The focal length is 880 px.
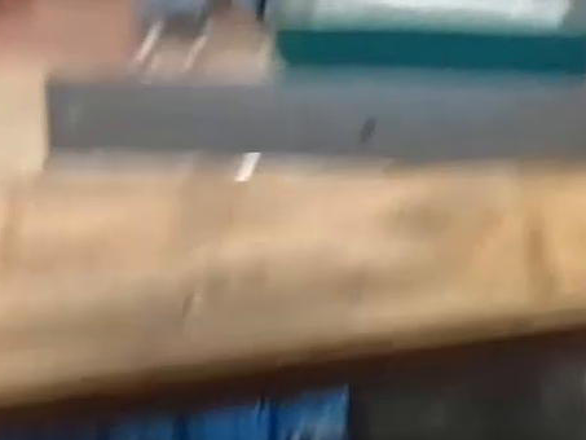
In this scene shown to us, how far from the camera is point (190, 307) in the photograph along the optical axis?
0.340 meters

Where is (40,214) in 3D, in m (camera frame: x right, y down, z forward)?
(-0.103, -0.003, 0.369)

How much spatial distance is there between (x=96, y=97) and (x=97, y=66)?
27 millimetres

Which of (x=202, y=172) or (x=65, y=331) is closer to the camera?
(x=65, y=331)

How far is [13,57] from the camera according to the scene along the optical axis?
1.382 ft

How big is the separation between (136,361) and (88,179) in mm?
88

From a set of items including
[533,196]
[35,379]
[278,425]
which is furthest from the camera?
[278,425]

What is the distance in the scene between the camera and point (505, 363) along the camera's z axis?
1104 millimetres

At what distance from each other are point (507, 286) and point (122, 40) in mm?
223

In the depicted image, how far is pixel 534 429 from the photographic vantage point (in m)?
1.093

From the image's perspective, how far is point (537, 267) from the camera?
0.346 meters

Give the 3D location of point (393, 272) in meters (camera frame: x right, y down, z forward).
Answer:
(0.040, 0.021, 0.348)

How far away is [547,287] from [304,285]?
0.315ft

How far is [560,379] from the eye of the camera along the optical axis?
108.6 centimetres

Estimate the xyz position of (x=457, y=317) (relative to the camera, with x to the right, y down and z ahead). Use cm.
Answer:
(6.4, 3.8, 34.3)

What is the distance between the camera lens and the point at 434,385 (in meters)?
1.118

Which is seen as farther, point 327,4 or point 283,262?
point 327,4

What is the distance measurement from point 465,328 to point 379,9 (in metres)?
0.176

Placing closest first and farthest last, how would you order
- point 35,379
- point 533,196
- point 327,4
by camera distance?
point 35,379
point 533,196
point 327,4

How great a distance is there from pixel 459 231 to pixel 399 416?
2.635ft

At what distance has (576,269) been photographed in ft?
1.124

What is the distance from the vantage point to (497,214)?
0.362 meters

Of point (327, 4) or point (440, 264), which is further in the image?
point (327, 4)
